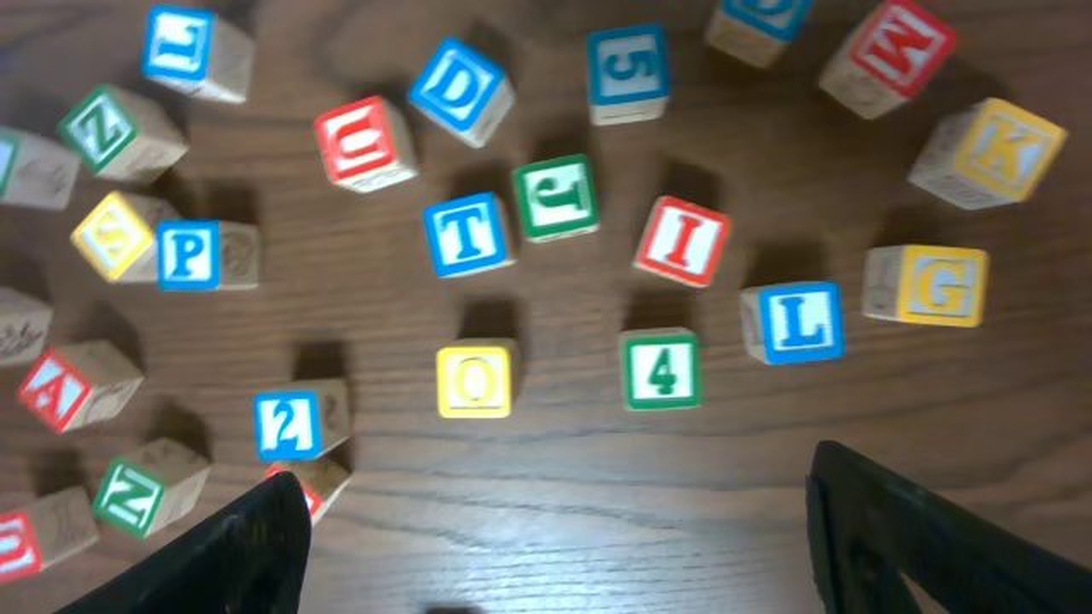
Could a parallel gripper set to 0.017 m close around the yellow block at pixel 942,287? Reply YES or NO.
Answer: NO
